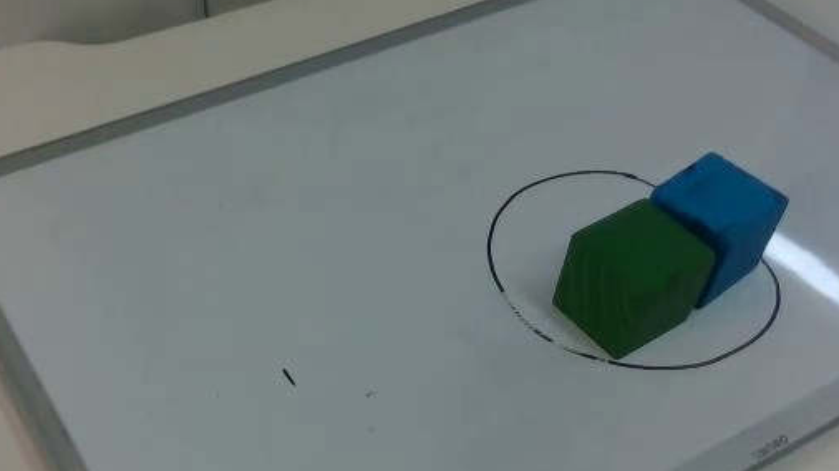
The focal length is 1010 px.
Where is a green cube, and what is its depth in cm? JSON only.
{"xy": [630, 274], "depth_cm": 48.0}
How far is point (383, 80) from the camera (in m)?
0.672
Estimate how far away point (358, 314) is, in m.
0.532
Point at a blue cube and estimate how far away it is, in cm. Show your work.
Pixel: (722, 214)
Edge pixels: (685, 167), (752, 268)
Span in pixels = √((752 - 685)² + (268 - 167)²) = 121 px
Real span ≈ 6.5 cm
Distance = focal length · real span / span in pixels = 1010 · 6.5 / 121 = 54.3 cm
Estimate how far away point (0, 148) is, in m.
0.630
